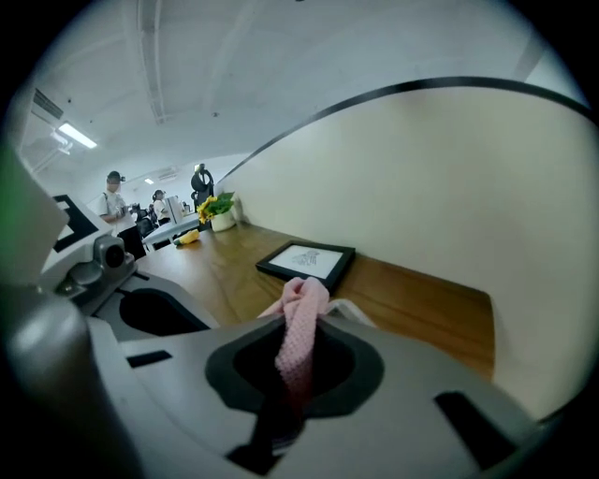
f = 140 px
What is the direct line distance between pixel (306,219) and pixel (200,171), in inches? About 39.6 inches
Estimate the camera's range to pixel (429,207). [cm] About 14.4 centimetres
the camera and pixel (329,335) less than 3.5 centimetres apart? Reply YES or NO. NO
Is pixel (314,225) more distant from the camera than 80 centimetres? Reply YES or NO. NO
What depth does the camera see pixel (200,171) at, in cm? About 84.6 centimetres
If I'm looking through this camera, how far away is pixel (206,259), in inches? About 14.0 inches
